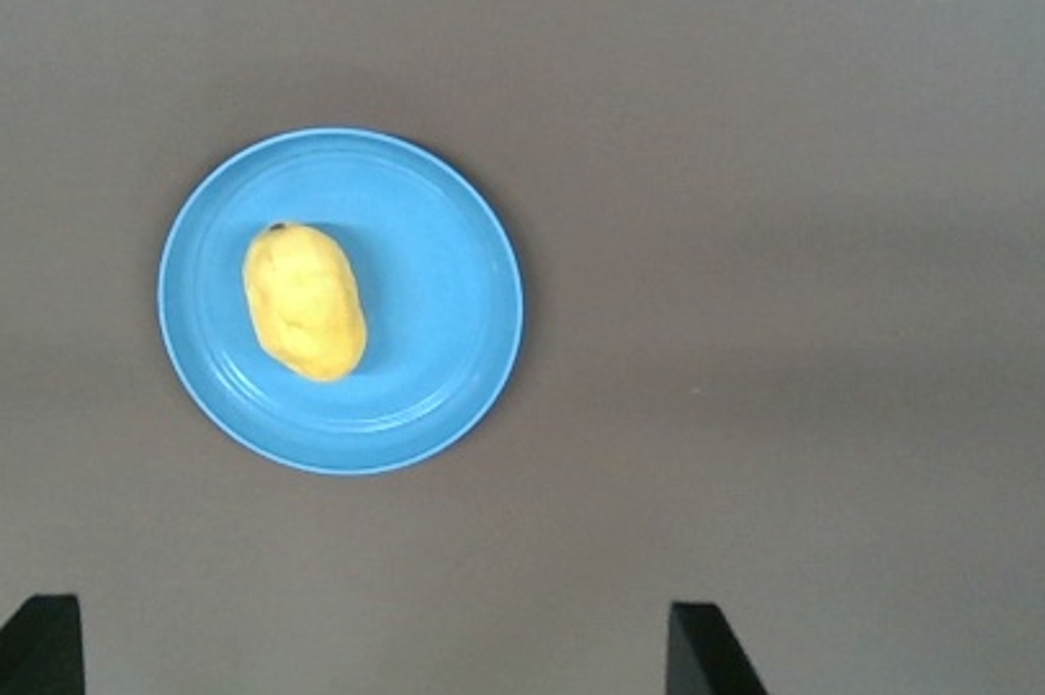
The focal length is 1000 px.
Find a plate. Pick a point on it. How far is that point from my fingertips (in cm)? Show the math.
Where the fingertips would meet: pixel (383, 624), depth ≈ 16.4 cm
Plate: pixel (428, 245), depth ≈ 54.4 cm
Ahead = object depth - fingertip depth = 54.4 - 16.4 = 38.0 cm
Right of the fingertips ≈ 0.0 cm
Down from the fingertips ≈ -6.8 cm
Total distance = √(ahead² + right² + down²) = √(38.0² + 0.0² + (-6.8)²) = 38.6 cm
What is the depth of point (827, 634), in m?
0.614
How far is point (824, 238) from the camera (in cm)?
54.4
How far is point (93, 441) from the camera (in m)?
0.594
